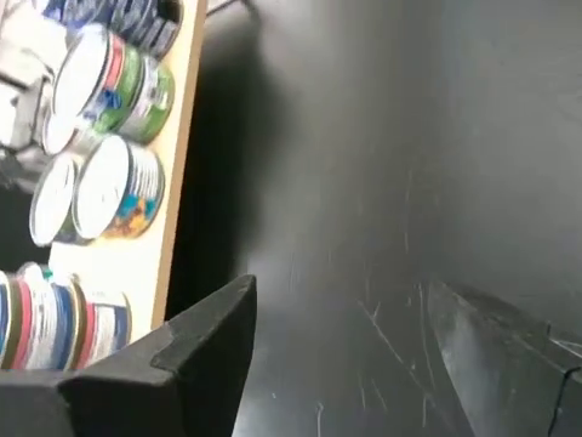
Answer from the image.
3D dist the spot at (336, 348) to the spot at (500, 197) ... 14 centimetres
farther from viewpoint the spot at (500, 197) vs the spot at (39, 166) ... the spot at (39, 166)
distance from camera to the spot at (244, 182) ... 34 centimetres
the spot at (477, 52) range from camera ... 24 centimetres
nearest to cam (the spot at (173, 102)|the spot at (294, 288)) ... the spot at (294, 288)
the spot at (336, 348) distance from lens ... 25 centimetres
